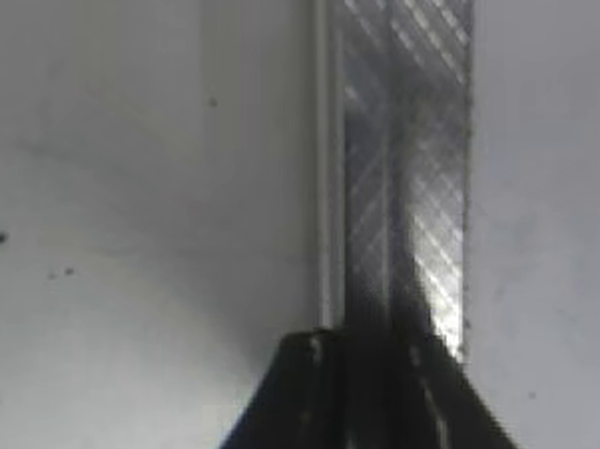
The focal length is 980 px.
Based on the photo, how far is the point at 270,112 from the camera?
0.12 metres

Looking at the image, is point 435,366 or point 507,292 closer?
point 435,366

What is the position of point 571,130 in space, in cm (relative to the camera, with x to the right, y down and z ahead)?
(3.5, -1.2, 12.6)

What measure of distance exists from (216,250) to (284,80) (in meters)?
0.02

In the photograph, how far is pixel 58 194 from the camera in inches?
4.77

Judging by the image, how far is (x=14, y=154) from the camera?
0.389ft

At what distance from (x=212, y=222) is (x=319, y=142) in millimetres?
17

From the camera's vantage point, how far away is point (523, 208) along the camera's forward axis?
129mm

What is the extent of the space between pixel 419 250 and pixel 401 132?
0.01 metres

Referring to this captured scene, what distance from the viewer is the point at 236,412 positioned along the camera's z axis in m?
0.14

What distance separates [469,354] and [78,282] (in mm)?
53

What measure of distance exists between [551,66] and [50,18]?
0.06 meters

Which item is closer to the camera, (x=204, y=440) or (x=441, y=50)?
(x=441, y=50)

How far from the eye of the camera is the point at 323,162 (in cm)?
12.1

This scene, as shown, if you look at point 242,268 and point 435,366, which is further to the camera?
point 242,268

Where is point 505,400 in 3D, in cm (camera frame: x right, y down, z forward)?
(2.9, 2.4, 13.8)

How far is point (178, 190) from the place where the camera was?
12.4 cm

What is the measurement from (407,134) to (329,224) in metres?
0.01

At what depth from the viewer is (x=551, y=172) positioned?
0.13 m

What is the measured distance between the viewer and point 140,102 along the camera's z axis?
0.12 metres

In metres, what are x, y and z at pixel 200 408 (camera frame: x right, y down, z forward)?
(-0.013, 0.024, 0.135)
